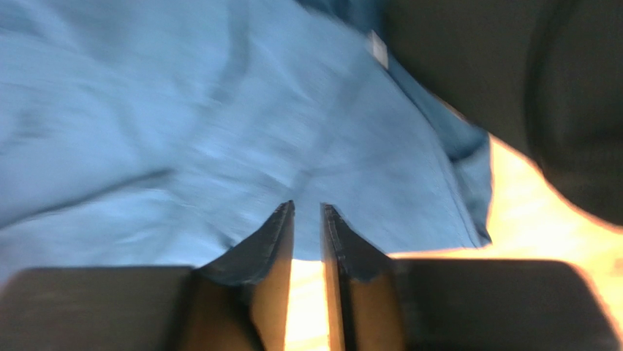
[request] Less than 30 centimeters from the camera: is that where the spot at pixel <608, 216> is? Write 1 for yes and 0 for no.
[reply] 1
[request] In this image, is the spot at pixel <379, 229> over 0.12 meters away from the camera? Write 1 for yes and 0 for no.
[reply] 1
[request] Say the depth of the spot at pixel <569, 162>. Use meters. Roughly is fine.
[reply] The camera is 0.17 meters from the spot at pixel <569, 162>.
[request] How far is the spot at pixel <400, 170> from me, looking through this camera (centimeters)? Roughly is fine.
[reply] I'd estimate 21 centimeters.
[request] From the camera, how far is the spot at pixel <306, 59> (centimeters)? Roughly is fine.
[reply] Roughly 21 centimeters from the viewpoint.
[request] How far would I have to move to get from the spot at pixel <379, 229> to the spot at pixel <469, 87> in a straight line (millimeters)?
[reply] Looks like 111 millimeters.
